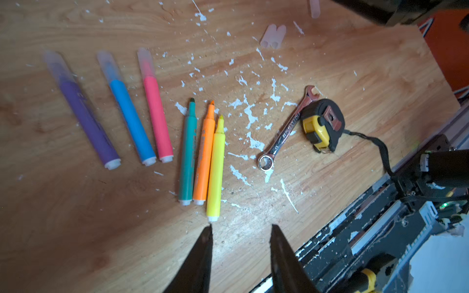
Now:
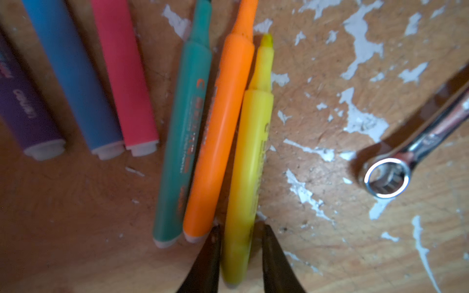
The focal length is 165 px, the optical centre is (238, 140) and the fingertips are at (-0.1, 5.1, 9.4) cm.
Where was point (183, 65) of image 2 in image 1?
[188, 124]
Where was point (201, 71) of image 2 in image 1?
[195, 126]
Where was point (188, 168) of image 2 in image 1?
[193, 166]
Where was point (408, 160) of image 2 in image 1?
[271, 156]
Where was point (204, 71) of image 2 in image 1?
[195, 126]
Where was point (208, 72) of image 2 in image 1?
[196, 127]
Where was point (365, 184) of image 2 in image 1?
[259, 166]
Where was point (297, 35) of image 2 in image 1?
[228, 114]
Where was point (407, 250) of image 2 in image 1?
[281, 194]
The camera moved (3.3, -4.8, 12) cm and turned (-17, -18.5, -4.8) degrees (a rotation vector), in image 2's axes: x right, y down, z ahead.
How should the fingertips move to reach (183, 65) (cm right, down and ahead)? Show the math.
Match in image 1: (188, 124)
Lens distortion: small
With the camera's turn undone = (188, 124) rotated by (17, 18.5, 4.8) degrees = (245, 71)
Shift in x = 245 − 183 = 62 px
Pixels from centre = 245 − 238 = 7 px
Depth = (focal length × move right − pixels from centre × move ahead) ÷ shift = (165 × 3.3 − 7 × 12) ÷ 62 = (544.5 − 84) ÷ 62 = 460.5 ÷ 62 = 7.4 cm
Right of the camera ≈ -2.5 cm
Down from the camera ≈ -3.2 cm
Offset = (right, down, depth) − fingertips = (-2.5, -3.2, 7.4) − (-0.1, 5.1, 9.4) = (-2.4, -8.3, -2.0) cm
Between the fingers? no
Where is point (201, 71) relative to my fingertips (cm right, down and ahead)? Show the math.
Match in image 1: (195, 126)
Lens distortion: small
With the camera's turn undone = (195, 126) rotated by (17, 18.5, 4.8) degrees = (252, 73)
Shift in x = 252 − 201 = 51 px
Pixels from centre = 252 − 238 = 14 px
Depth = (focal length × move right − pixels from centre × move ahead) ÷ shift = (165 × 3.3 − 14 × 12) ÷ 51 = (544.5 − 168) ÷ 51 = 376.5 ÷ 51 = 7.4 cm
Right of the camera ≈ -1.7 cm
Down from the camera ≈ -2.9 cm
Offset = (right, down, depth) − fingertips = (-1.7, -2.9, 7.4) − (-0.1, 5.1, 9.4) = (-1.6, -8.0, -2.0) cm
Between the fingers? no
